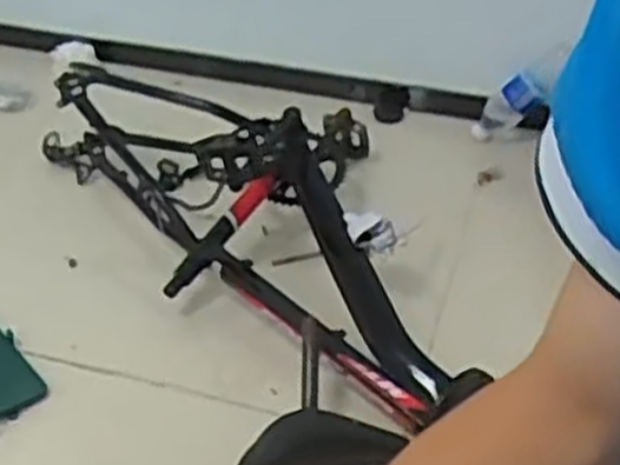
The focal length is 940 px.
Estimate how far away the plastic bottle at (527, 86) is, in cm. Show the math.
Edge pixels: (471, 126), (567, 60)
Real size ≈ 20.5 cm
Size in the image = sqrt((567 - 471)^2 + (126 - 60)^2) = 116 px
Depth = focal length * real size / size in the image = 940 * 20.5 / 116 = 166.1 cm
